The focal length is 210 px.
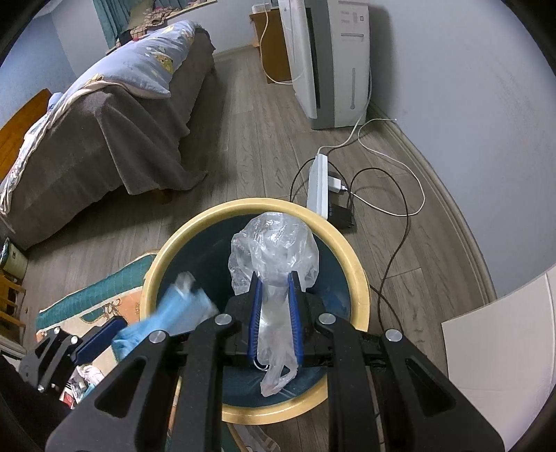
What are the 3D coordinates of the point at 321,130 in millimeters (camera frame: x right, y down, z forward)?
(183, -378, 759)

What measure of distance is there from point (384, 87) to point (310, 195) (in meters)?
0.518

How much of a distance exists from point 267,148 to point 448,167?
604mm

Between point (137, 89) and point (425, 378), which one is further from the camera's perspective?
point (137, 89)

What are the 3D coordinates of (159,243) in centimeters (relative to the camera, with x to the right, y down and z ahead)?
(-35.9, 5.2, 59.4)

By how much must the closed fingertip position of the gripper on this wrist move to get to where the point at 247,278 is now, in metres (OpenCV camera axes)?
(-0.020, -0.002, 0.014)

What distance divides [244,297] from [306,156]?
2.169 ft

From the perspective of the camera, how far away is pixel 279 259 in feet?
0.379

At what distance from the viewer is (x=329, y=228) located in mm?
229

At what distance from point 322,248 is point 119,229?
2.548 feet

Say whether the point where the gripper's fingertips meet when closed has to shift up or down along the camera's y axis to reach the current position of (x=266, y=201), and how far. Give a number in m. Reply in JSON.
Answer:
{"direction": "up", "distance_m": 0.068}

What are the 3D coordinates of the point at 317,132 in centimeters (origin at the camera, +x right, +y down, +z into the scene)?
(16.3, -36.1, 75.3)

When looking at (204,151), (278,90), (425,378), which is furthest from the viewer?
(278,90)

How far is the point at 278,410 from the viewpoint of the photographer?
13.9 centimetres

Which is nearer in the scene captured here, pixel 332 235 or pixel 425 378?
pixel 425 378

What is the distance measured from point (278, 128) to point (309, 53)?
35.1 centimetres

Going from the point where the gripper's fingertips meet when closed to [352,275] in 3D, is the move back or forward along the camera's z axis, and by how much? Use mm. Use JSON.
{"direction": "forward", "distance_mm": 70}

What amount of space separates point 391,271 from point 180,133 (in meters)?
0.827

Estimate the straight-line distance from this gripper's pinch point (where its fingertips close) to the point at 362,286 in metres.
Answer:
0.106

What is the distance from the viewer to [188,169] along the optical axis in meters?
0.761

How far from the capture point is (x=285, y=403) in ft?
0.478

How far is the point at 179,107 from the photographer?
725mm

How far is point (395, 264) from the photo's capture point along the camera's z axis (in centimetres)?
44.8

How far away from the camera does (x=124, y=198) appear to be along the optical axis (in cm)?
75.4

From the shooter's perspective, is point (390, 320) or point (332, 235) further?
point (390, 320)

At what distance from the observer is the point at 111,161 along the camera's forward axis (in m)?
0.474

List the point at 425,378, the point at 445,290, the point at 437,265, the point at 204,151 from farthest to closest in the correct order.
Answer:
the point at 204,151 → the point at 437,265 → the point at 445,290 → the point at 425,378
